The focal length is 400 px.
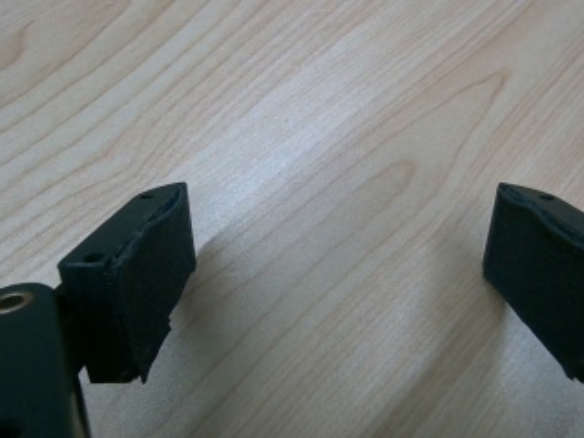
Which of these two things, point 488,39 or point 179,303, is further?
point 488,39

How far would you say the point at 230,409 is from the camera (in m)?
0.093

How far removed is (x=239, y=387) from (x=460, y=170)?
0.086 m

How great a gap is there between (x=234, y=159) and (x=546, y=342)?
9.1 cm

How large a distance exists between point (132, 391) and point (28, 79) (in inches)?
4.25

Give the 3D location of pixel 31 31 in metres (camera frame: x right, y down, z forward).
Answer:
(-0.092, -0.066, 0.144)

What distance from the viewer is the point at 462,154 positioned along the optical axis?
11.9 cm

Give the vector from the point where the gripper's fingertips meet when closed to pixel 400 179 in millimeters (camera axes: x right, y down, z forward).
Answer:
(16, -14, 5)

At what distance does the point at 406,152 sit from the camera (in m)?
0.119

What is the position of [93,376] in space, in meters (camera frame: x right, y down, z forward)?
(-0.034, 0.027, 0.070)

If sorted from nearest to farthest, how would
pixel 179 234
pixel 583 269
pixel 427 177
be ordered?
pixel 583 269 < pixel 179 234 < pixel 427 177

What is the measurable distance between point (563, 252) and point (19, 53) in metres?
0.171

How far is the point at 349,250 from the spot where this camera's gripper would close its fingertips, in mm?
8

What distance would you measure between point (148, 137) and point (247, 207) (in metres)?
0.040

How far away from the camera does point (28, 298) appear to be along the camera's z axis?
6.4 cm

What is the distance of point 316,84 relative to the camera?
13.1cm

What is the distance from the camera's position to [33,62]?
0.138 metres

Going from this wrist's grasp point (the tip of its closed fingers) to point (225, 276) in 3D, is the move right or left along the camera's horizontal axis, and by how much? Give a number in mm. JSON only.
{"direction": "left", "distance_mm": 33}

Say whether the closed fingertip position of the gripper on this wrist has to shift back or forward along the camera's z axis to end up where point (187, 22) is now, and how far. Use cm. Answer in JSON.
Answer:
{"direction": "forward", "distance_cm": 3.4}

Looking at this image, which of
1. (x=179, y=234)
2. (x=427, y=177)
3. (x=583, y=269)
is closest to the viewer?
(x=583, y=269)

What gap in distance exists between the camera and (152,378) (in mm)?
96

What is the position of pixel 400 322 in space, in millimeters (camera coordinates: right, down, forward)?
(28, 26, 99)

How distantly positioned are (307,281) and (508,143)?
76mm

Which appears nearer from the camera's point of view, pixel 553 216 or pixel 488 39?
pixel 553 216

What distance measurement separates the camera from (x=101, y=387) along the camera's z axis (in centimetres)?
9.6

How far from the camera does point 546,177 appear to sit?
114 mm

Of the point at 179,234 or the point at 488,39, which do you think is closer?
the point at 179,234
